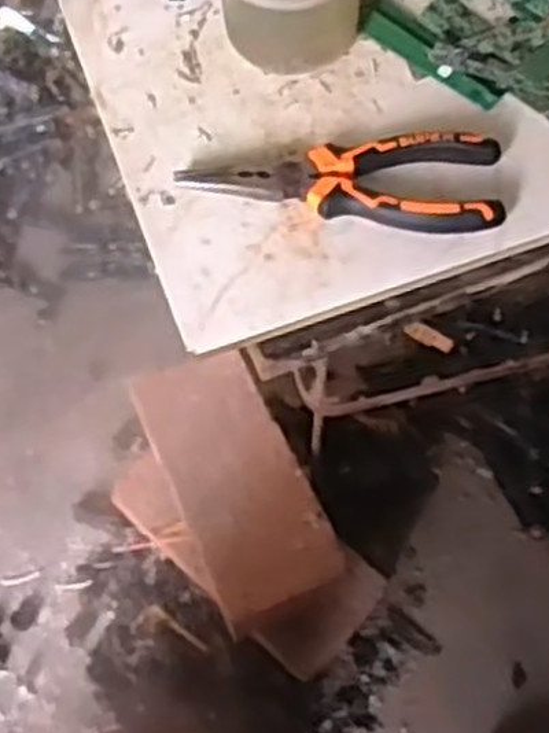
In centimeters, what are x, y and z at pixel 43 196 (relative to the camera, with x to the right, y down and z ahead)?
(-23.6, -17.3, 101.4)

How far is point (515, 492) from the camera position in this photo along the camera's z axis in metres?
0.875

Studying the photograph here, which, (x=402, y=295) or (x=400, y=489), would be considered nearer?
(x=402, y=295)

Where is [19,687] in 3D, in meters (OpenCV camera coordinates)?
(-0.202, 0.252, 0.825)

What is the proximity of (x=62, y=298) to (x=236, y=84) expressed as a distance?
48.6cm

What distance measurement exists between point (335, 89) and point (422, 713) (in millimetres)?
496

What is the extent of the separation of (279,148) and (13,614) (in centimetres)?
50.6

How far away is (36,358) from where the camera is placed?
3.125 feet

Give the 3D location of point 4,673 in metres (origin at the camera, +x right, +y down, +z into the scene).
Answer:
(-0.216, 0.242, 0.828)

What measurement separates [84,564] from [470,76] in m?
0.534

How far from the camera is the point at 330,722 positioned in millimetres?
804

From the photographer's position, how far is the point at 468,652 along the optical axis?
83.4 cm

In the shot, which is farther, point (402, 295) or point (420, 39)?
point (420, 39)

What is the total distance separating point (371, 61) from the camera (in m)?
0.541

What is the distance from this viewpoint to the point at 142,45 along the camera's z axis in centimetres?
54.8

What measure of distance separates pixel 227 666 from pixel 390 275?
44.0cm

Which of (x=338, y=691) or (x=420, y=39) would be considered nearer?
(x=420, y=39)

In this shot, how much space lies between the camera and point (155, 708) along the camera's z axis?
2.676ft

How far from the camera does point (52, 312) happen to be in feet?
3.183

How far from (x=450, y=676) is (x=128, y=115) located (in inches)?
20.45

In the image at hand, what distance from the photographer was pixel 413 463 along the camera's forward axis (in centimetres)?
89.0

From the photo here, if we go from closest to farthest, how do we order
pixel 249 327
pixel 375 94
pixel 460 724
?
pixel 249 327, pixel 375 94, pixel 460 724

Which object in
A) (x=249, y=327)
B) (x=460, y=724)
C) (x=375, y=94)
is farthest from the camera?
(x=460, y=724)
